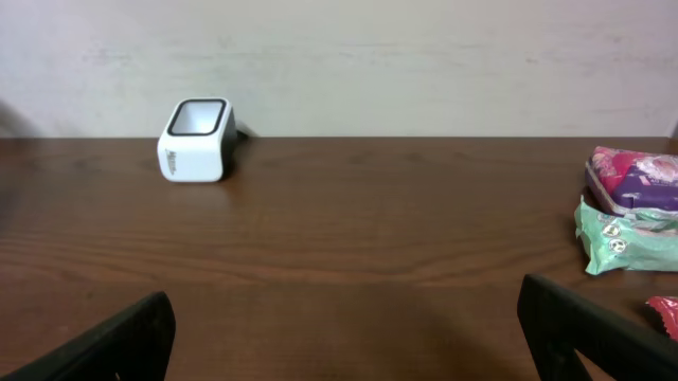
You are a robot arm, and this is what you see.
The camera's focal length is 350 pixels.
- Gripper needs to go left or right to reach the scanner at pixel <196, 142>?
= left
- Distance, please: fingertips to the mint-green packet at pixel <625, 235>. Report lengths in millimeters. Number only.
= 347
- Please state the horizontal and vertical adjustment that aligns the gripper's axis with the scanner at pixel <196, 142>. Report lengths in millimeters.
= left: 188 and down: 61
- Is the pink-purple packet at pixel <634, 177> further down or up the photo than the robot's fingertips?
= up
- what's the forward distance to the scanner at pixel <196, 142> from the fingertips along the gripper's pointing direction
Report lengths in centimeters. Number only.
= 36.7
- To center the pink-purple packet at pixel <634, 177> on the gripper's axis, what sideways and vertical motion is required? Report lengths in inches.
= right: 12.6 and down: 2.7
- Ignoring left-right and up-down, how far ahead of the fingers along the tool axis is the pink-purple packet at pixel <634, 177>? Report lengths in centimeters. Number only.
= 27.0
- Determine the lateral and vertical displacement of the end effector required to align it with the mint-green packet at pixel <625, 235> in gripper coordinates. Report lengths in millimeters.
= right: 267 and down: 99
